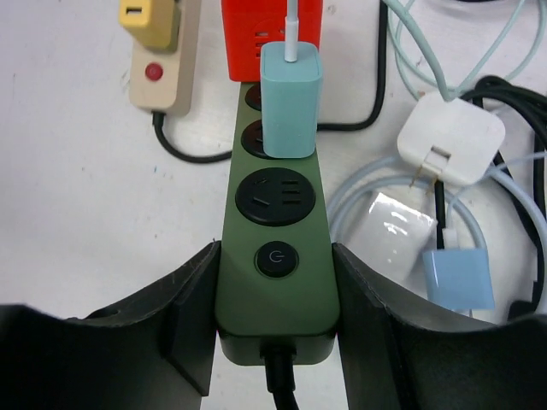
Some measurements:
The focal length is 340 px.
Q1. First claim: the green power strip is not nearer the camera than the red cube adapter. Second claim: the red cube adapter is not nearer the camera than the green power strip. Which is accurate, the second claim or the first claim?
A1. the second claim

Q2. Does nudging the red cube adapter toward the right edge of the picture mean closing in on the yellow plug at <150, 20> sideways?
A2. no

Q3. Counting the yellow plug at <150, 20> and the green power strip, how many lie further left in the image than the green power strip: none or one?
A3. one

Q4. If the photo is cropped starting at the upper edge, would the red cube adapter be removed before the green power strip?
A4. yes

